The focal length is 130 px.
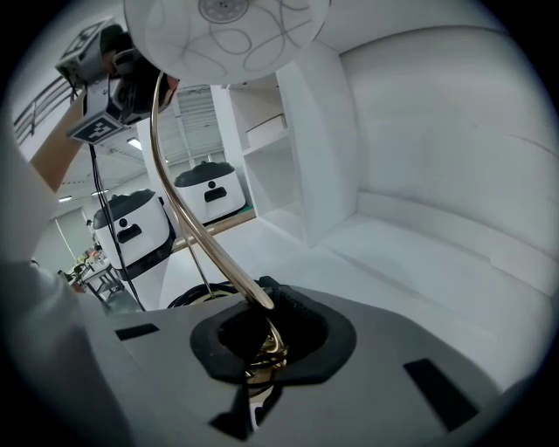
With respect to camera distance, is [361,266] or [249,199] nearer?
[361,266]

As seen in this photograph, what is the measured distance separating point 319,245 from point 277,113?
1.646 feet

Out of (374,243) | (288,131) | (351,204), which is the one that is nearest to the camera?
(288,131)

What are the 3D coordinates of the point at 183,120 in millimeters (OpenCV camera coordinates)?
(-2085, -2224, 2082)

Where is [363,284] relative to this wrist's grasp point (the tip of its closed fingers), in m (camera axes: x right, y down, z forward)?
(0.151, 0.054, 0.083)

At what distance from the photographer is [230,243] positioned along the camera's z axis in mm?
403

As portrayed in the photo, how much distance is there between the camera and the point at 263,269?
0.278 meters

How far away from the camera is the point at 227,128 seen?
1129mm

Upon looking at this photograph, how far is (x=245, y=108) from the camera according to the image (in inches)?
14.36

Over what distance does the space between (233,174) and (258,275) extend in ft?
3.130

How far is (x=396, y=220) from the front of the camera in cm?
29.5

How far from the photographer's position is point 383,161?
11.07 inches

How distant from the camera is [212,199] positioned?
3.004ft

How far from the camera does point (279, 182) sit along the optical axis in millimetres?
523

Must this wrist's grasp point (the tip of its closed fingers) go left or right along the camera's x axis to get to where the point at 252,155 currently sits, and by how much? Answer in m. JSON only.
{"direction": "left", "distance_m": 0.085}

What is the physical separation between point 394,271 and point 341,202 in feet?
0.691

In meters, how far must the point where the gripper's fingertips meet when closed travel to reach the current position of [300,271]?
0.159

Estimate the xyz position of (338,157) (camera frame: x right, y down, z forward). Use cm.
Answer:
(14.2, -15.2, 28.1)

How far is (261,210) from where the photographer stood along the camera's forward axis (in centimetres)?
51.7

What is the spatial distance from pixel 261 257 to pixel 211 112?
357.2 cm

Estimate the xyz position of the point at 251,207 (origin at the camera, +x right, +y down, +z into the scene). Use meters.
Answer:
(-0.209, -0.105, 0.969)

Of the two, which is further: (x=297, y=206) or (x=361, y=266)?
(x=297, y=206)

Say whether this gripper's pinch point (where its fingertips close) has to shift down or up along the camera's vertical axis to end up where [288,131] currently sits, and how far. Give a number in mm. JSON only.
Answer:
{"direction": "up", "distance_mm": 215}

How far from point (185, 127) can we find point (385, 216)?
4.074 metres

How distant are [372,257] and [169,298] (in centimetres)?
45.9

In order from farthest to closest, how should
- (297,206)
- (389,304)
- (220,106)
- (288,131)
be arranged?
1. (220,106)
2. (297,206)
3. (288,131)
4. (389,304)
